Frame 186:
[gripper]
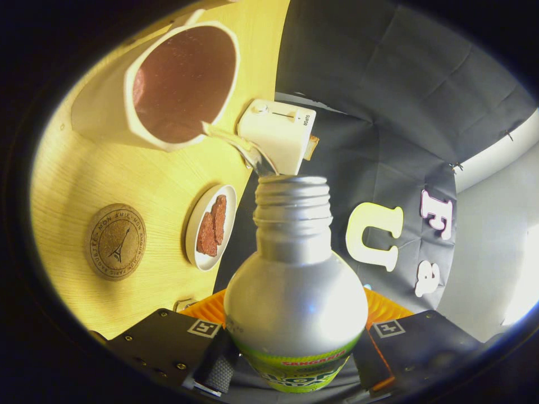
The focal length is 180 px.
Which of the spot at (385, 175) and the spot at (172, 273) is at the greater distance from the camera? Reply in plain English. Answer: That's the spot at (385, 175).
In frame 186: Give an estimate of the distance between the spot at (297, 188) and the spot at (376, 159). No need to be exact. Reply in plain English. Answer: Around 91 cm.
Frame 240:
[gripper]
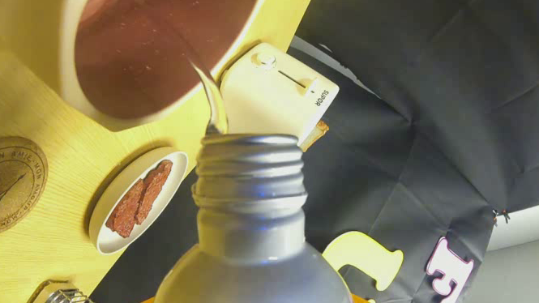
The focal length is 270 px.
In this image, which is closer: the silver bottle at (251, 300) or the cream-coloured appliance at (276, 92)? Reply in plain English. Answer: Going with the silver bottle.
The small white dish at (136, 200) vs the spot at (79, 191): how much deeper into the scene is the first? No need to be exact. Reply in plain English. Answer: By about 9 cm.
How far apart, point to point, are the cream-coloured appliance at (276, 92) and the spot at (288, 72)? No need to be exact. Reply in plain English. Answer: 4 cm
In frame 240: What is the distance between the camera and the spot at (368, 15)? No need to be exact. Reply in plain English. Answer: I'd estimate 71 cm.
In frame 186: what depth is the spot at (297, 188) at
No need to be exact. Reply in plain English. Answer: Somewhere near 7 cm.
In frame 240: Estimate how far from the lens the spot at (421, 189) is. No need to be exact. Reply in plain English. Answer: Maybe 89 cm.
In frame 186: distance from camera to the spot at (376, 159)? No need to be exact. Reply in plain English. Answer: It's about 78 cm away.
